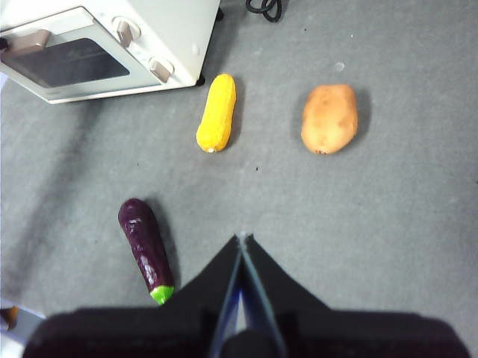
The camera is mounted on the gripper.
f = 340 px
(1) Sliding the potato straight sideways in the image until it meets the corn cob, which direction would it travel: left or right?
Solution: left
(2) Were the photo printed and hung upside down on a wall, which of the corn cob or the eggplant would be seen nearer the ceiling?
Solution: the eggplant
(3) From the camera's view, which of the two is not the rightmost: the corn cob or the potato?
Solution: the corn cob
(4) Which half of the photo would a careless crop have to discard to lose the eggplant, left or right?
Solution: left
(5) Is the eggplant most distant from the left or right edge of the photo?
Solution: right
